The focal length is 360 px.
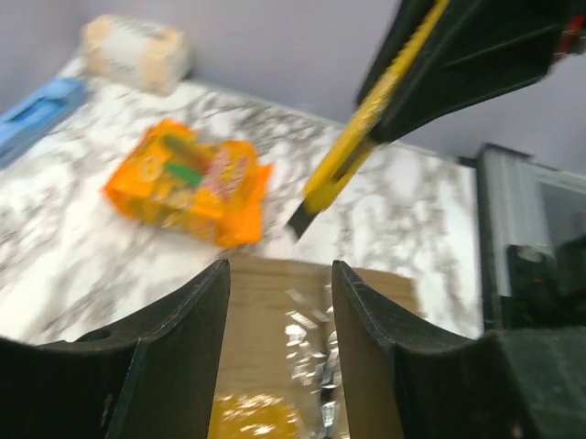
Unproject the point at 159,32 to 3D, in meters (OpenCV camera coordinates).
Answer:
(-0.217, -0.306, 0.567)

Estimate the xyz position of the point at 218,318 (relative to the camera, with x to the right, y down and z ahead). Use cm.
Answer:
(-2.7, 3.3, 12.5)

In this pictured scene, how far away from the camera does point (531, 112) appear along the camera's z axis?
59.7 cm

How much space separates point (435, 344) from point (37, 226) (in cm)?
50.5

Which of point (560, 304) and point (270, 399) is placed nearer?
point (270, 399)

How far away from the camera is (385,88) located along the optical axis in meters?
0.16

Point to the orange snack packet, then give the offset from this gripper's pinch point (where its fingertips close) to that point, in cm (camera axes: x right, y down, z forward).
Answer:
(188,183), offset (-11.8, -6.6, 26.6)

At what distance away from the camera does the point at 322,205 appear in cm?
18.1

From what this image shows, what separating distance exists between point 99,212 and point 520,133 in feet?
2.27

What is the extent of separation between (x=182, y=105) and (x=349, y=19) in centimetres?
29.1

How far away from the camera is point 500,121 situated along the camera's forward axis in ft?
2.04

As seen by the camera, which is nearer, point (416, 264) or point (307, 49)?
point (416, 264)

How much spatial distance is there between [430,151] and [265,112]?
12.20 inches

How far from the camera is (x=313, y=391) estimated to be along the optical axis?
229 mm

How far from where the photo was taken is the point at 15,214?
1.441 ft

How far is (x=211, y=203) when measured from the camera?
409 mm

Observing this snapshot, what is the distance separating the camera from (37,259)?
417 mm
